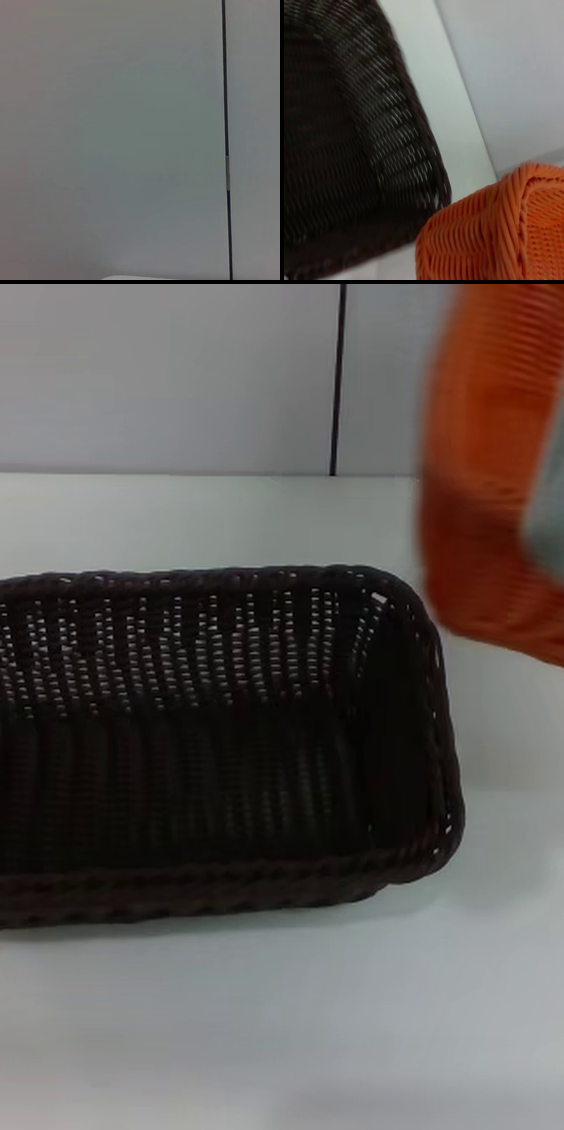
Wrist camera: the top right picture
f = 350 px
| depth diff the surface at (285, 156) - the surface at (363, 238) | 2.1 in |
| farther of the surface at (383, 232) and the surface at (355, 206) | the surface at (355, 206) |
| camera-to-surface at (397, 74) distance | 15.3 in |
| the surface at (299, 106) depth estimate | 15.3 in |
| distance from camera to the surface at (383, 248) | 11.5 in |
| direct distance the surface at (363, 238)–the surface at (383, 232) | 0.7 in |
